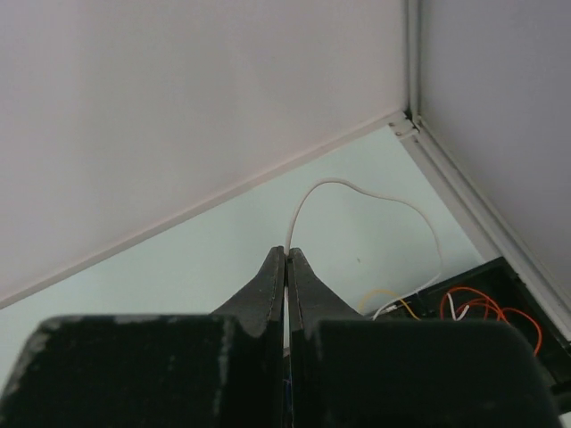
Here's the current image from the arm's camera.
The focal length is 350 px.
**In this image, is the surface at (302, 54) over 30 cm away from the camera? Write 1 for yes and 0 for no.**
1

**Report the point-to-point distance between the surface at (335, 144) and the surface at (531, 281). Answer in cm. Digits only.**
41.9

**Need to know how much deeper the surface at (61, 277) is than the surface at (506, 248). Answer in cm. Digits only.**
22.9

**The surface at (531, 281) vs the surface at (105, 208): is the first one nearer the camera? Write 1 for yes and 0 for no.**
1

